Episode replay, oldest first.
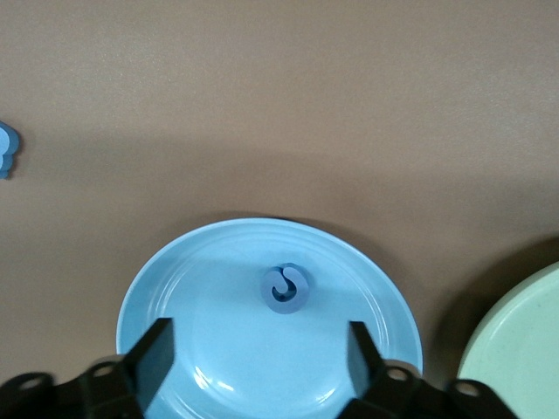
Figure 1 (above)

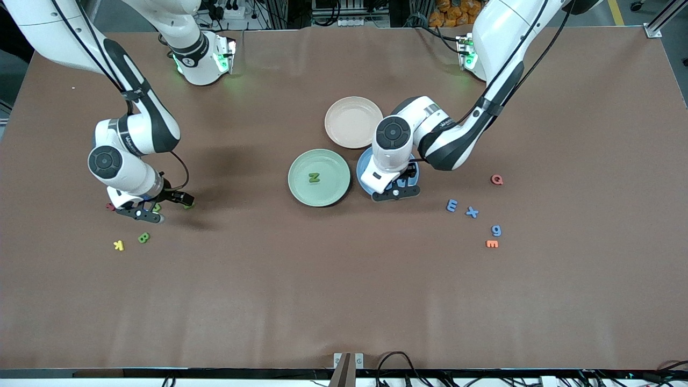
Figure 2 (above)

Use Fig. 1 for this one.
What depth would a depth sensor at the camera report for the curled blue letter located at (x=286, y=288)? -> ~8.5 in
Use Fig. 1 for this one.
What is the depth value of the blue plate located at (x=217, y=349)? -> ~9.4 in
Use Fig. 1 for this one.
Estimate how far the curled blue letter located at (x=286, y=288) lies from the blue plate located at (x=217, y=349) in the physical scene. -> ~2.9 in
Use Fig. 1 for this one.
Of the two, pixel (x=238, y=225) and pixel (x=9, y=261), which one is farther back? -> pixel (x=9, y=261)
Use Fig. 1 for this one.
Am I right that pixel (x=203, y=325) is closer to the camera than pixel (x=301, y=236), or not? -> no
